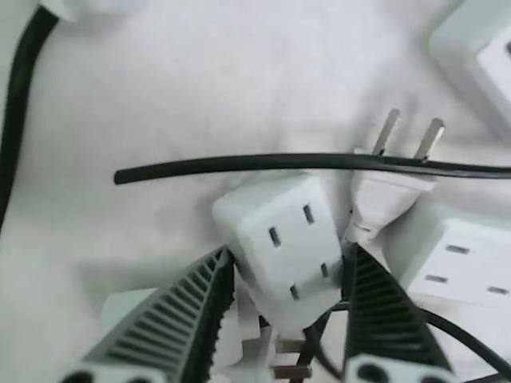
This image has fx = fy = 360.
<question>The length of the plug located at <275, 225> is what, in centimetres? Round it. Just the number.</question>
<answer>5</answer>
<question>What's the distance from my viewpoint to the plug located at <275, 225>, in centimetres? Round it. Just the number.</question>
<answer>11</answer>
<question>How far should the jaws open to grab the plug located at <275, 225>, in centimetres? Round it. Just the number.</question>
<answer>3</answer>
